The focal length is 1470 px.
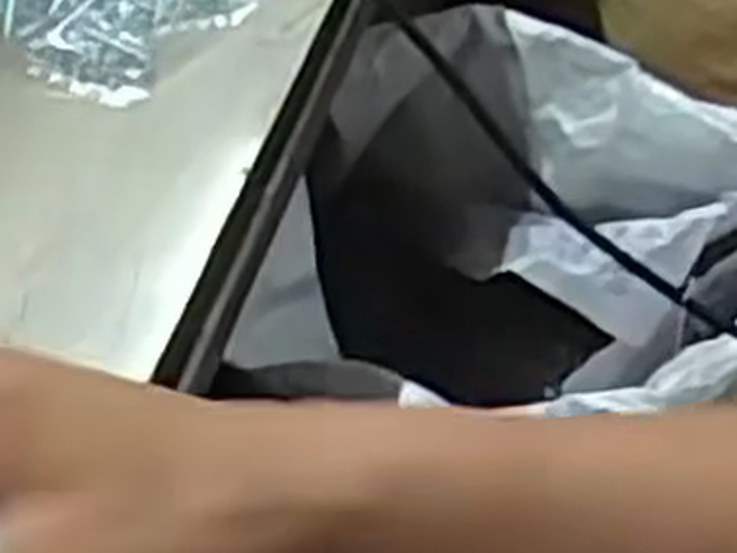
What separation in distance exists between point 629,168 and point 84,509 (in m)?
0.457

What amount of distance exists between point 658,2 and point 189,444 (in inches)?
24.16

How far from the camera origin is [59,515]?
324mm

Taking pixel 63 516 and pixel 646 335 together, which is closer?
pixel 63 516

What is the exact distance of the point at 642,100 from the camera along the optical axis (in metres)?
0.717

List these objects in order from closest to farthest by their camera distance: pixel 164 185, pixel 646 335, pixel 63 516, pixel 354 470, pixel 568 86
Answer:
pixel 63 516, pixel 354 470, pixel 164 185, pixel 646 335, pixel 568 86

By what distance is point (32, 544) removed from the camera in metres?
0.321

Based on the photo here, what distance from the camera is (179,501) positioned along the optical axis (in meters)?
0.333

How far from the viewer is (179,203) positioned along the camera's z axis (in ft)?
1.732

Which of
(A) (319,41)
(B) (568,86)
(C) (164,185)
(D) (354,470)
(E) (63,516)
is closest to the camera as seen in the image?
(E) (63,516)

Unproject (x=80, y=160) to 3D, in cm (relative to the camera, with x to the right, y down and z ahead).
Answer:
(-10.5, -4.2, 53.9)

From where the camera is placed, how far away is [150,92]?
565mm

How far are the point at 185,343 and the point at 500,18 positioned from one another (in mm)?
349

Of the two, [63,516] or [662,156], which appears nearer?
[63,516]

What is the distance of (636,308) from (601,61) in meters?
0.140

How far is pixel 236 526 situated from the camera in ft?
1.106

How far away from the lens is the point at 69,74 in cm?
56.4

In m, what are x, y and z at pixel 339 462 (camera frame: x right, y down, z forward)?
(-0.007, 0.045, 0.358)

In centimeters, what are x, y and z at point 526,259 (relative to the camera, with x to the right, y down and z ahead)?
(7.6, -0.8, 71.1)

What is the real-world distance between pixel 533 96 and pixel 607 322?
0.150m

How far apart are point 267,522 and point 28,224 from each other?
0.212 metres

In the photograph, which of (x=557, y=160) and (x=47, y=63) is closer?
(x=47, y=63)

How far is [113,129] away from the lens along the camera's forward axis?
0.552m
